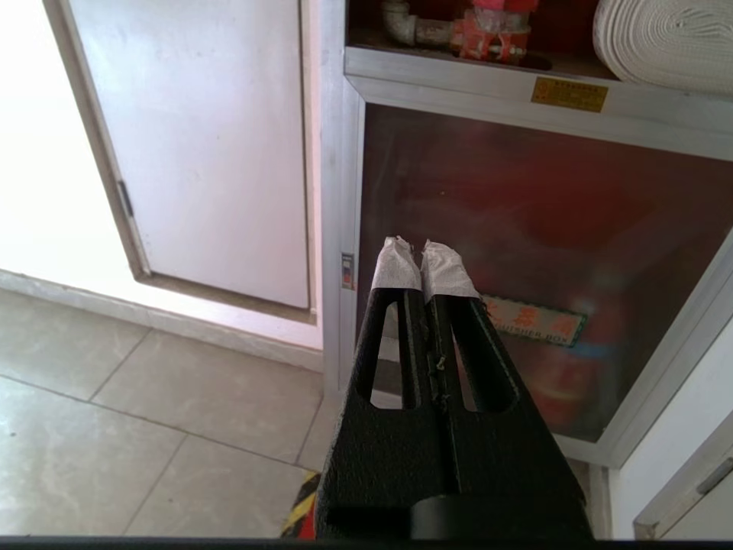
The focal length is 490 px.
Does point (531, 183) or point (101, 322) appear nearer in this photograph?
point (531, 183)

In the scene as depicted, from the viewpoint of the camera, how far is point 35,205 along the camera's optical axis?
1358 mm

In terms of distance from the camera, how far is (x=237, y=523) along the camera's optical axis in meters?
1.11

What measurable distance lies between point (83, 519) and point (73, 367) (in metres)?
0.47

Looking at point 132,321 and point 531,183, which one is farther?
point 132,321

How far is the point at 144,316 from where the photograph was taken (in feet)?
5.00

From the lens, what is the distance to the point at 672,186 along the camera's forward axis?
26.23 inches

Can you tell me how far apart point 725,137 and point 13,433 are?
1585 millimetres

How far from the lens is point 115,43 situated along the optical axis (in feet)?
3.33

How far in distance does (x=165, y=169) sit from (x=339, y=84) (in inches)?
25.46

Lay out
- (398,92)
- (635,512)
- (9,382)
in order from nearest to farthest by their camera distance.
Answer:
(398,92) → (635,512) → (9,382)

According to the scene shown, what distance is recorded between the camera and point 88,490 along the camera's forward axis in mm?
1156

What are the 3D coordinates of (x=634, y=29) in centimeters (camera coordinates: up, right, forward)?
(29.7, 32.5, 59.4)

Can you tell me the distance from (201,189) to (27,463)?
77.3cm

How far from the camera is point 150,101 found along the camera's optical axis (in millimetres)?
1080

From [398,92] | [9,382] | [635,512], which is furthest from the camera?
[9,382]

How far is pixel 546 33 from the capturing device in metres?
0.74

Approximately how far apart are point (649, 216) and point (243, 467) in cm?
102.8

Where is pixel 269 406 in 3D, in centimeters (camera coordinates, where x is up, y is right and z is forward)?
(-35.3, -25.8, 134.6)

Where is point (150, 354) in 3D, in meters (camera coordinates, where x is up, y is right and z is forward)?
(-0.229, -0.623, 1.464)

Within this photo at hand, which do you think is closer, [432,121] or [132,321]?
[432,121]

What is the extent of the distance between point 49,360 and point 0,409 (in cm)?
17.2

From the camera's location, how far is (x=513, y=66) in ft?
2.16
